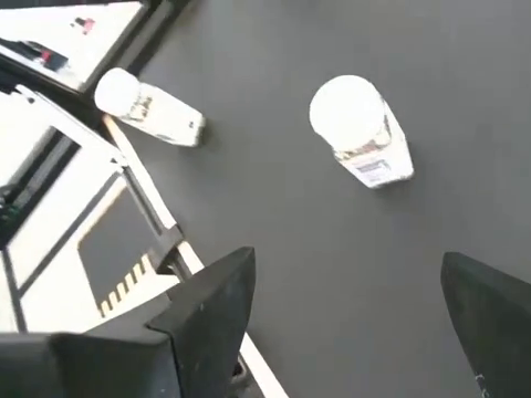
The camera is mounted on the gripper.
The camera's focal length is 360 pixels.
Which side of the image would the white-lidded jar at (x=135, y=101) move toward on its way to the white lid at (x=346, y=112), the left or the right?
right
Can you confirm whether the white-lidded jar is wider than 0.7 in?
yes
versus the white lid, is the white-lidded jar farther or closer in camera depth?
farther
